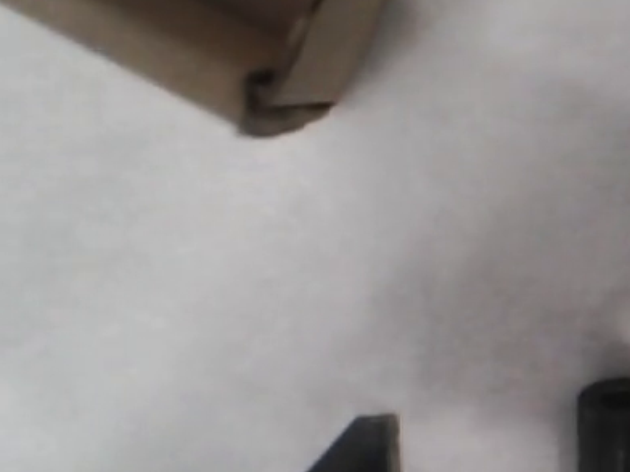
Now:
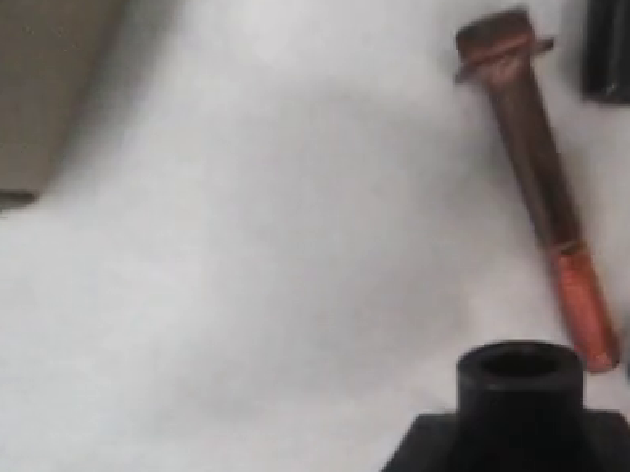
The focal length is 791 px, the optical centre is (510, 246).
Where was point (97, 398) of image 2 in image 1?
[328, 346]
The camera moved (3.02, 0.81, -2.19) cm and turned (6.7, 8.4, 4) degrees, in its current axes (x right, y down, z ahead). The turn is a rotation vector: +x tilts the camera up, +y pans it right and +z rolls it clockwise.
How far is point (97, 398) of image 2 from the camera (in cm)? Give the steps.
Match in image 1: (328, 346)
Lens distortion: small
With the camera's turn undone = (328, 346) rotated by (-6.7, -8.4, -4) degrees = (206, 467)
Parallax in x = 206 - 97 = 109 px
Pixels from centre = 206 - 510 = -304 px
Depth = (focal length * move right - pixels from centre * move ahead) / parallax = (791 * 3.02 - (-304) * (-2.19)) / 109 = (2388.82 - 665.76) / 109 = 1723.06 / 109 = 15.8 cm
